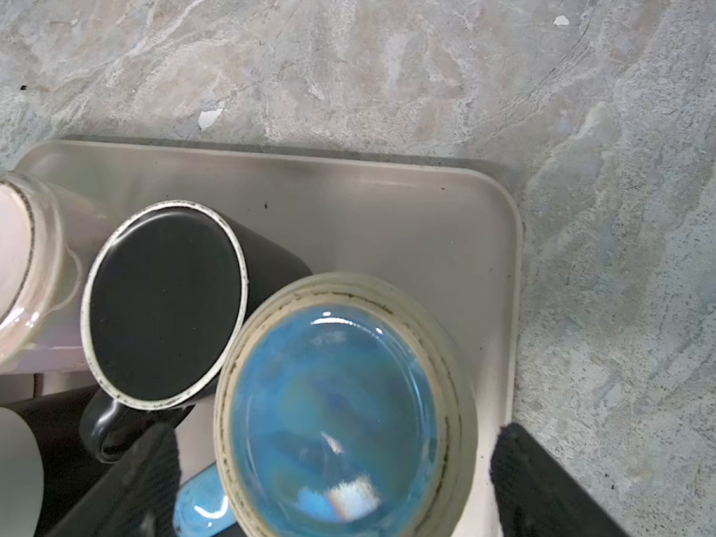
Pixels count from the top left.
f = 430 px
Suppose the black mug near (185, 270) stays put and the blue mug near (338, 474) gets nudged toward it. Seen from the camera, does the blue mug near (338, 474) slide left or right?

left

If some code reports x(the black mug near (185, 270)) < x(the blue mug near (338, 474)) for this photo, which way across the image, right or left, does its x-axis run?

right

